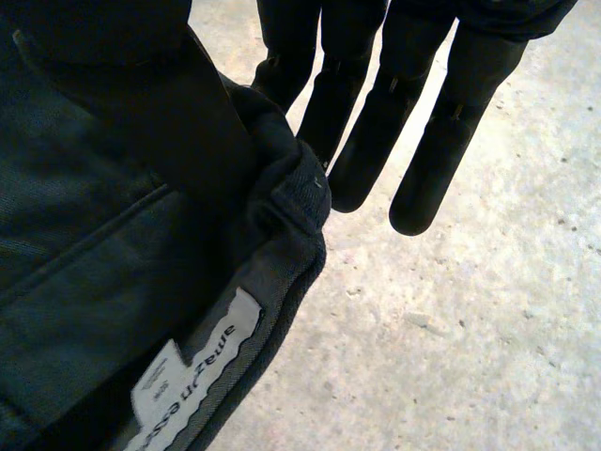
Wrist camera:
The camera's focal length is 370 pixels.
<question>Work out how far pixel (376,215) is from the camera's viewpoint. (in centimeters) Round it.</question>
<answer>About 73 centimeters.</answer>
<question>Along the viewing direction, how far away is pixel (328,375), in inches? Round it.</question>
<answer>About 25 inches.</answer>
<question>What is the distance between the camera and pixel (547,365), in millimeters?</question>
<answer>I'd say 594 millimeters.</answer>
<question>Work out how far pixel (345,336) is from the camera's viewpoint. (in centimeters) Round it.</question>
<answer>Approximately 66 centimeters.</answer>
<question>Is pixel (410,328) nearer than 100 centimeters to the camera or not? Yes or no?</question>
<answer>yes</answer>
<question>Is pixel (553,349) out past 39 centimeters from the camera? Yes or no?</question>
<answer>yes</answer>
